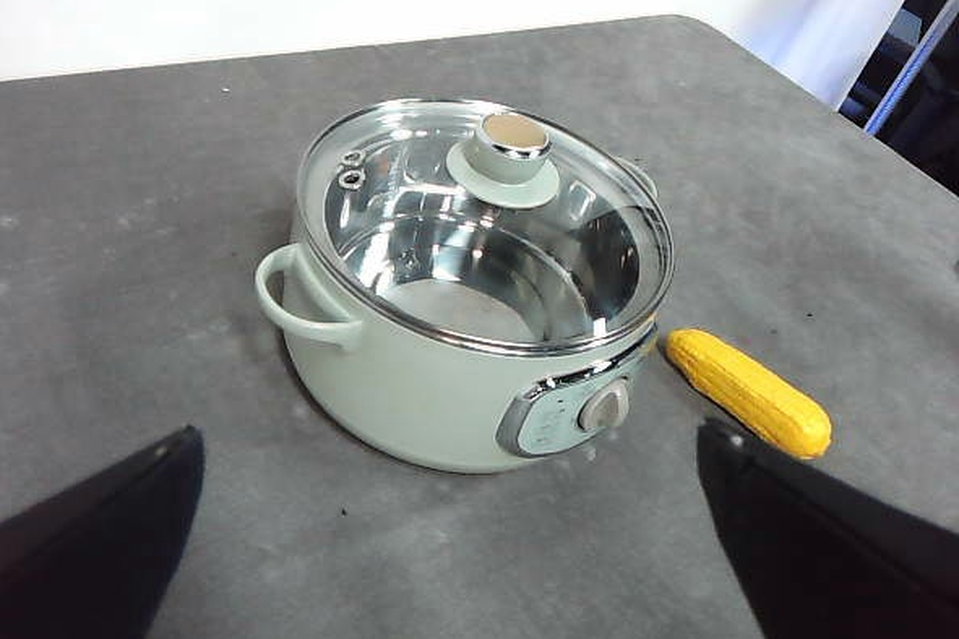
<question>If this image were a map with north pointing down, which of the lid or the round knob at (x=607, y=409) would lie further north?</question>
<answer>The round knob.</answer>
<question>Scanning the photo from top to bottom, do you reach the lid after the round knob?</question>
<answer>No.</answer>
